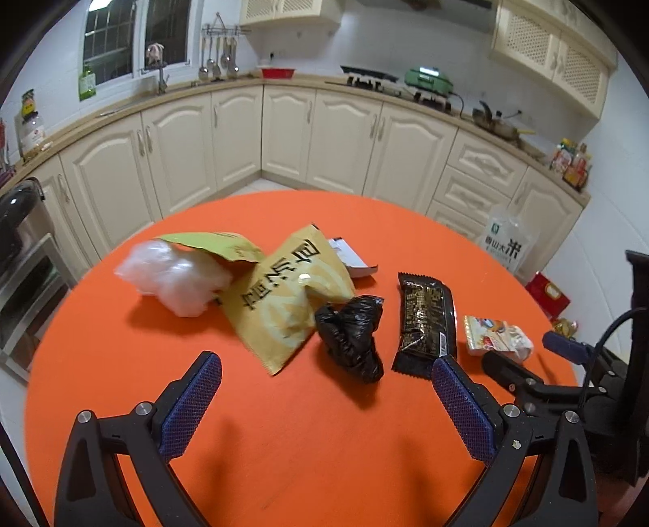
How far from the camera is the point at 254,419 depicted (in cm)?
14.4

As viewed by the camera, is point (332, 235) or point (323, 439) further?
point (332, 235)

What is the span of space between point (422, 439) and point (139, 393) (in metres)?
0.214

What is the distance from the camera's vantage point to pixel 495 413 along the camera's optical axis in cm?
6.0

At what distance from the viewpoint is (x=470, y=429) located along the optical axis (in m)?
0.067

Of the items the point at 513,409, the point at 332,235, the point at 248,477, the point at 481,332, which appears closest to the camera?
the point at 513,409

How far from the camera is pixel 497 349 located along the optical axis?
0.531ft

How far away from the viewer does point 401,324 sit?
0.210m

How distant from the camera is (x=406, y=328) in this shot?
20.4cm

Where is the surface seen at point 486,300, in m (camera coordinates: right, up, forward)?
(0.185, -0.033, 0.240)

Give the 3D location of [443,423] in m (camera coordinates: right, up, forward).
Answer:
(0.092, -0.116, 0.151)

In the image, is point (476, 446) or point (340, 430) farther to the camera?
point (340, 430)

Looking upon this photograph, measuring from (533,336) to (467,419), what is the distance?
0.239m

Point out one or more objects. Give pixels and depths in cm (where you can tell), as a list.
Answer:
- green-edged wrapper (215, 247)
- table (284, 446): 13.5 cm
- black wrapper (426, 324)
- small white box (353, 259)
- white wrapper (497, 336): 17.5 cm
- yellow packet (284, 292)

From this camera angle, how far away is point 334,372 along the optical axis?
176 millimetres

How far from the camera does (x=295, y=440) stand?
13.9cm

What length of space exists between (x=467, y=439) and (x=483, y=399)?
17 mm

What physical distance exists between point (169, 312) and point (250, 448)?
5.17 inches
